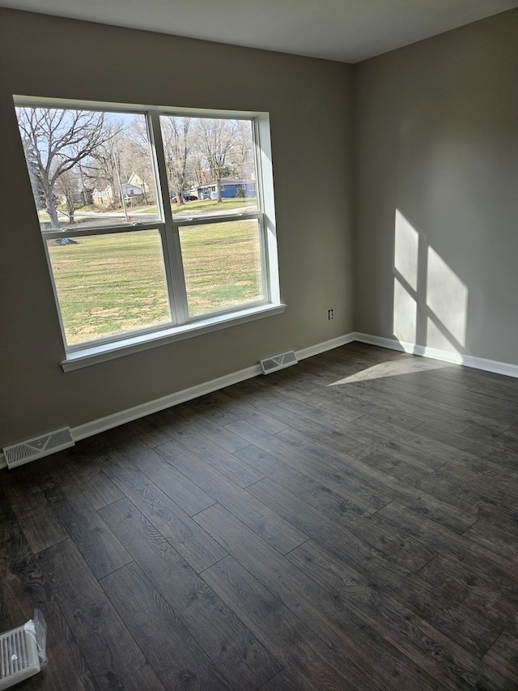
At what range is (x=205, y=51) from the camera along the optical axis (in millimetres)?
3217

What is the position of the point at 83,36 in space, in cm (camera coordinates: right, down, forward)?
(-106, -188, 272)

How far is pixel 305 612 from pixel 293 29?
11.4 ft

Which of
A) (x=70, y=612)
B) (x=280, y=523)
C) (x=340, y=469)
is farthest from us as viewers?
(x=340, y=469)

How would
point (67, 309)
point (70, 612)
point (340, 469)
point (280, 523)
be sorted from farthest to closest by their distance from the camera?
1. point (67, 309)
2. point (340, 469)
3. point (280, 523)
4. point (70, 612)

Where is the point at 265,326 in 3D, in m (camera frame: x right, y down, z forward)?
(0.06, -0.17, 4.04)

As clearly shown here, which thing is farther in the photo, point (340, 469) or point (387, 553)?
point (340, 469)

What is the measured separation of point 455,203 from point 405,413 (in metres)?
1.83

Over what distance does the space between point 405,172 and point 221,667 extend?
3889mm

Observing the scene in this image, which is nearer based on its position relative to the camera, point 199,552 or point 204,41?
point 199,552

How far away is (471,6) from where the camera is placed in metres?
2.95

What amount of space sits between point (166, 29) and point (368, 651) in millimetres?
3546

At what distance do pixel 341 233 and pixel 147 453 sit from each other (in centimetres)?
287

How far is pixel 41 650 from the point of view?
1.63 metres

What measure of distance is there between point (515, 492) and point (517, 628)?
2.70ft

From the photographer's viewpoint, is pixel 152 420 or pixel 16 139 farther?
pixel 152 420

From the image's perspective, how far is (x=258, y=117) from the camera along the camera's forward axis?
375cm

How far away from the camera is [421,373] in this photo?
384 cm

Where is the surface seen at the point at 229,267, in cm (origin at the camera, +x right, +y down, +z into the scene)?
(-25, -67, 385)

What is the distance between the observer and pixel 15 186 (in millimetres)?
2623

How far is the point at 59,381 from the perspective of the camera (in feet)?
9.79

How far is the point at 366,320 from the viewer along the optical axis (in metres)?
4.72

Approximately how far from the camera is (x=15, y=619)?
1761mm
